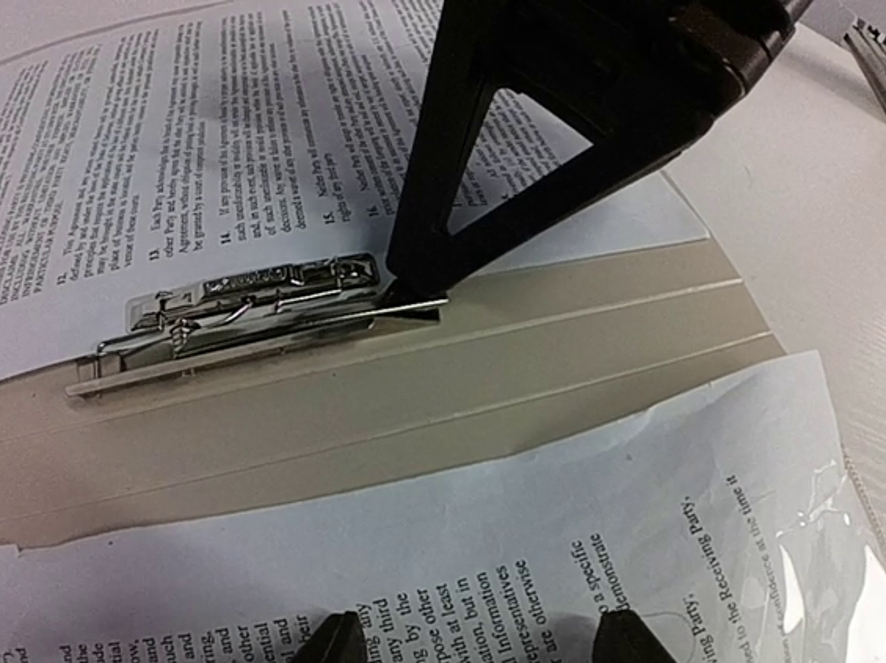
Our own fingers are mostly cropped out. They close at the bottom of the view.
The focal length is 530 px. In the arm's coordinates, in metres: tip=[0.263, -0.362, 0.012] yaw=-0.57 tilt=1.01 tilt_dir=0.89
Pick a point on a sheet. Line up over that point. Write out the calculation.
Sheet: pixel (704, 513)
Where the gripper would land: (468, 645)
Offset right in the picture ≈ 0.062 m
Offset up in the picture ≈ 0.030 m
Picture right, in the arm's axes = (cos(yaw), sin(yaw)) = (cos(-0.57), sin(-0.57)) = (0.842, -0.540)
Picture up, in the arm's axes = (-sin(yaw), cos(yaw)) = (0.540, 0.842)
Move = offset right × picture right + offset up × picture up = 0.062 × (0.842, -0.540) + 0.030 × (0.540, 0.842) = (0.068, -0.008) m
Goal = tip + move = (0.263, -0.362) + (0.068, -0.008) = (0.331, -0.370) m
Distance to move = √(0.068² + (-0.008)²) = 0.068 m
Already lined up (within 0.02 m)? 0.068 ≥ 0.02, so no
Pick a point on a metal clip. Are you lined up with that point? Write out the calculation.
Metal clip: pixel (286, 306)
Where the gripper would land: (468, 645)
Offset right in the picture ≈ -0.051 m
Offset up in the picture ≈ 0.084 m
Picture right, in the arm's axes = (cos(yaw), sin(yaw)) = (cos(-0.57), sin(-0.57)) = (0.842, -0.540)
Picture up, in the arm's axes = (-sin(yaw), cos(yaw)) = (0.540, 0.842)
Move = offset right × picture right + offset up × picture up = -0.051 × (0.842, -0.540) + 0.084 × (0.540, 0.842) = (0.002, 0.098) m
Goal = tip + move = (0.263, -0.362) + (0.002, 0.098) = (0.265, -0.264) m
Distance to move = √(0.002² + 0.098²) = 0.098 m
Lined up (within 0.02 m)? 0.098 ≥ 0.02, so no
